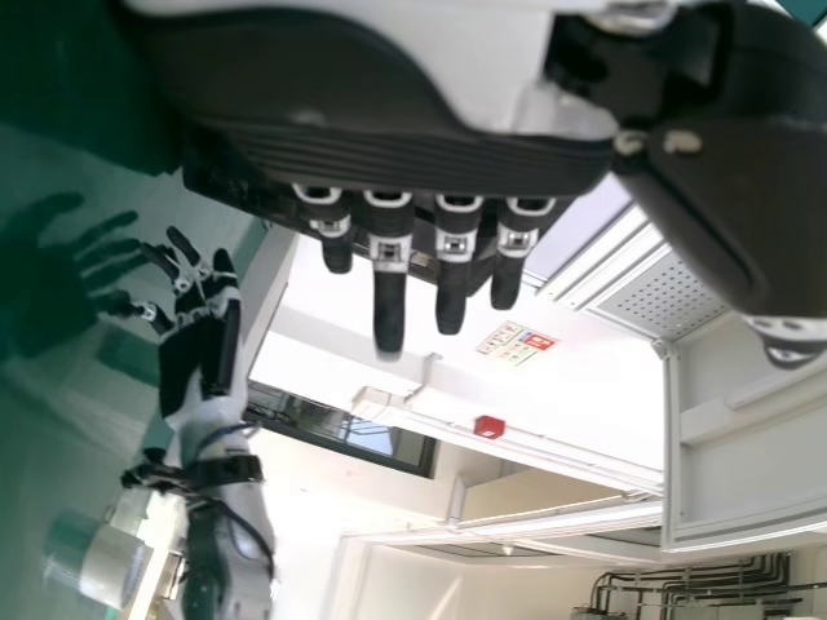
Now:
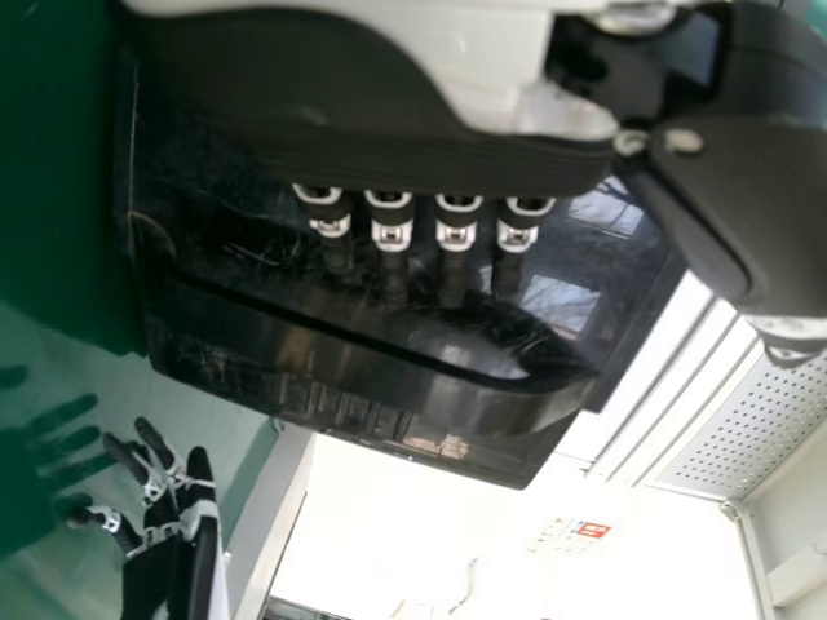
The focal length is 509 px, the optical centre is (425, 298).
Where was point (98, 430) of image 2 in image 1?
[138, 241]
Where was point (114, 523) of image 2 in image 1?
[151, 313]
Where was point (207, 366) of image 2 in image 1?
[233, 186]
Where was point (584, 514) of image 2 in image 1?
[533, 327]
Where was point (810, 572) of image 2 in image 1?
[716, 421]
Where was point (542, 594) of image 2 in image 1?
[487, 393]
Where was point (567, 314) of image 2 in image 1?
hidden
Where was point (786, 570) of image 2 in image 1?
[696, 414]
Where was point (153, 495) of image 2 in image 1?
[182, 287]
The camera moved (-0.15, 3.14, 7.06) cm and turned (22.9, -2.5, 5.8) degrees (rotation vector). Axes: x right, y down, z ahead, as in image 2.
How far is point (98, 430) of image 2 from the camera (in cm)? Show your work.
Match in image 1: (138, 241)
Lens distortion: too large to triangulate
Estimated depth ≈ 24.6 cm
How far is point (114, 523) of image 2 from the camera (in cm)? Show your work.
Match in image 1: (151, 313)
Lens distortion: too large to triangulate
Estimated depth ≈ 24.5 cm
